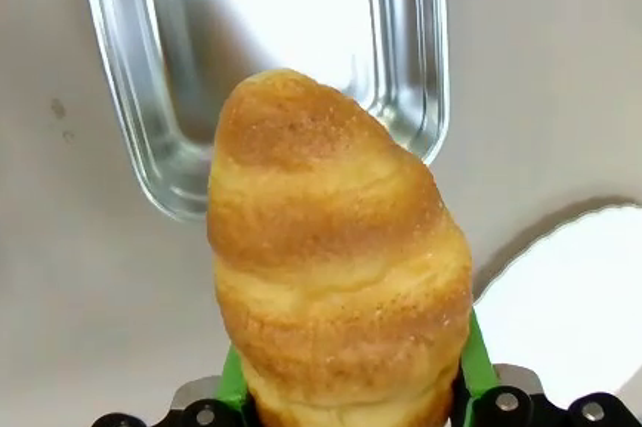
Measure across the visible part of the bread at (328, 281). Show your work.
Actual size ≈ 5.3 cm
Edges: (215, 289), (470, 272)
Size in pixels = √((470 − 215)² + (289 − 272)²) = 256 px
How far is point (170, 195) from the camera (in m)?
0.210
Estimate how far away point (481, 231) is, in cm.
31.6
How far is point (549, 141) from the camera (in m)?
0.299
